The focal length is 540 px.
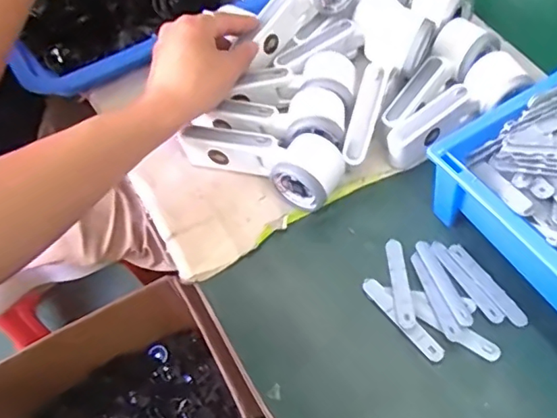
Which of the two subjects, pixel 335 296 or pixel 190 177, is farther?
pixel 190 177

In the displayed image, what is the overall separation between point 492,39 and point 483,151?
17.5 centimetres

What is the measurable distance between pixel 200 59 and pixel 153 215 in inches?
6.03

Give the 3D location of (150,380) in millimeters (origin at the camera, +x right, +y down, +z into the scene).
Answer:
(-245, 333, 1051)

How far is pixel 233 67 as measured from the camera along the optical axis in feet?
1.78

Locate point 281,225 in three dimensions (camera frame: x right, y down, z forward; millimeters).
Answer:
(4, 17, 526)

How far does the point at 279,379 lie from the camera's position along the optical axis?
448 millimetres

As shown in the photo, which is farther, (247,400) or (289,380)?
(247,400)

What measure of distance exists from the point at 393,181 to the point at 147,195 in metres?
0.24

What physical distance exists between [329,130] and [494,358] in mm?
264

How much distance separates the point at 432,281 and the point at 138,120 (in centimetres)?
28.8

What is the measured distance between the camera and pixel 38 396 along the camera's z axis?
101.1cm

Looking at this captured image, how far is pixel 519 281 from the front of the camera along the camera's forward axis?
1.503 feet

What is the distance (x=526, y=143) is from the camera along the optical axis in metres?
0.43

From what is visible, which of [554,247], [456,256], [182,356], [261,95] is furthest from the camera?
[182,356]

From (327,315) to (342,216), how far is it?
0.342 ft

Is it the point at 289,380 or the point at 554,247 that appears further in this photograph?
the point at 289,380

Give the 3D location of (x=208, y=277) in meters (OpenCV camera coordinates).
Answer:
(-0.064, 0.064, 0.509)

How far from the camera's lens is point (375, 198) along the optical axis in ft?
1.76

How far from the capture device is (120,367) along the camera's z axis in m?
1.08

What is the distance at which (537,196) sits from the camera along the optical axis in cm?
41.3

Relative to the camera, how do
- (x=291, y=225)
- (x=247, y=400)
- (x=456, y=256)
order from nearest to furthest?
1. (x=456, y=256)
2. (x=291, y=225)
3. (x=247, y=400)

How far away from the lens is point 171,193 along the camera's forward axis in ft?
1.83
